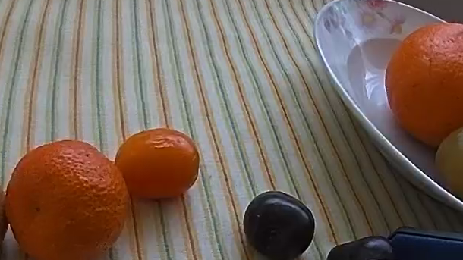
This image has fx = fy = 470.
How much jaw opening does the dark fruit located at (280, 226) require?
25 mm
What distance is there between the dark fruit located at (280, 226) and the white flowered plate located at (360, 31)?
149 mm
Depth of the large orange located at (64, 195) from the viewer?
120 mm
